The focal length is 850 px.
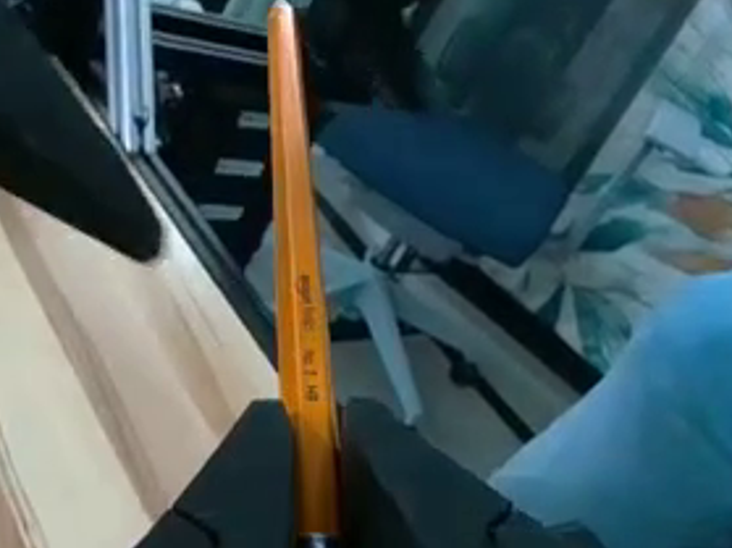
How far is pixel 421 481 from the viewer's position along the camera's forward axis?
0.082m

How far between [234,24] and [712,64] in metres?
1.629

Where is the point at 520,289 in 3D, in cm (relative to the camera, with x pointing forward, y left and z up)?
(236.7, -40.7, -4.4)

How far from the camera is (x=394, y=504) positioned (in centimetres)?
7.6

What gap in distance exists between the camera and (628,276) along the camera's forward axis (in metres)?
2.240

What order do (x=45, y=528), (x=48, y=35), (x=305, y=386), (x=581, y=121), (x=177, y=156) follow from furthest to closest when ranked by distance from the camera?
1. (x=581, y=121)
2. (x=177, y=156)
3. (x=48, y=35)
4. (x=45, y=528)
5. (x=305, y=386)

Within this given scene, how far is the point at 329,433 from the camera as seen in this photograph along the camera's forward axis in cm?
9.6

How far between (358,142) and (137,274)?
1.386 metres

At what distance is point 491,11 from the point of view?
2.061 metres

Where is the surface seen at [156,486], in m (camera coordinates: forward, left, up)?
(0.290, 0.074, -0.075)

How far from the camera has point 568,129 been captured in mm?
2073

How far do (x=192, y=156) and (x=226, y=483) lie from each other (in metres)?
0.573

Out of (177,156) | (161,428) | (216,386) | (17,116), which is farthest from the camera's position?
(177,156)

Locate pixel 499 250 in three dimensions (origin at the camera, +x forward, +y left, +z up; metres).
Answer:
(1.722, -0.255, 0.045)

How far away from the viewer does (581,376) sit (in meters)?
2.343

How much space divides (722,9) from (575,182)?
0.469 metres

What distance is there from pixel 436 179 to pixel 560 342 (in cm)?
82.6

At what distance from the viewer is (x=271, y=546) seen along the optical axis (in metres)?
0.066

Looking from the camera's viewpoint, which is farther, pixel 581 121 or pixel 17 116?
pixel 581 121

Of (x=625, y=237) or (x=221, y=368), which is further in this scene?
(x=625, y=237)

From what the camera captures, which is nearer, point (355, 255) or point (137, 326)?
point (137, 326)

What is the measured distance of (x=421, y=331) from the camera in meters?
2.151

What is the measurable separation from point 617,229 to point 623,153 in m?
0.191
